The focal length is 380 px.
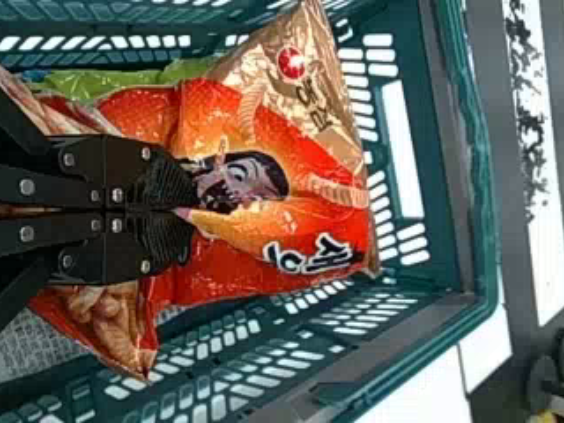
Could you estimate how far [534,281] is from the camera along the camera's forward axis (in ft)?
6.642

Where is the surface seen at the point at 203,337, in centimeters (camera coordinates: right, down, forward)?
(-5.2, 8.4, 25.9)

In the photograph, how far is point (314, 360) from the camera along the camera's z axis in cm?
19.5

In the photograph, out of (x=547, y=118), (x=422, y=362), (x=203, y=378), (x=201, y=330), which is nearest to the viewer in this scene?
(x=422, y=362)

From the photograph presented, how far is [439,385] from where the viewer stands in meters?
0.436

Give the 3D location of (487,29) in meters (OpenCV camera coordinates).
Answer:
(0.987, -0.881, 1.750)

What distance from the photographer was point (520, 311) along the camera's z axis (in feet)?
6.391

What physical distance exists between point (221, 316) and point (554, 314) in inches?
100.64

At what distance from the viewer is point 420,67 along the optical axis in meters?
0.211

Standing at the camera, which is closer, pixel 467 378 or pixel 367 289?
pixel 367 289

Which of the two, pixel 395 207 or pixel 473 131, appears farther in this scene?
pixel 395 207

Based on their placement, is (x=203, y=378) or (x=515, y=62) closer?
(x=203, y=378)

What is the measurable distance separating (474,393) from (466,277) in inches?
75.46

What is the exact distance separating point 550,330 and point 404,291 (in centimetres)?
249.8

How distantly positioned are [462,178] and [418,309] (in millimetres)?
80

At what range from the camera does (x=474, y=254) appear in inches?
8.32

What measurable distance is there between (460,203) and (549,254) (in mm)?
2396

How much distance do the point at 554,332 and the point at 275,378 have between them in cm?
262.9

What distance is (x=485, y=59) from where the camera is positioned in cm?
174.2

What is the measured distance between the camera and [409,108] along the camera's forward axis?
224 mm

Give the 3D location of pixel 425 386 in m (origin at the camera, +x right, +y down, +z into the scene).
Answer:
(0.164, 0.200, 0.423)

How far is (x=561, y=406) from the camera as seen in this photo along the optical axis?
80.34 inches

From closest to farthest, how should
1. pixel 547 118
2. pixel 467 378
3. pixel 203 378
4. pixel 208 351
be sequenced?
pixel 203 378, pixel 208 351, pixel 467 378, pixel 547 118
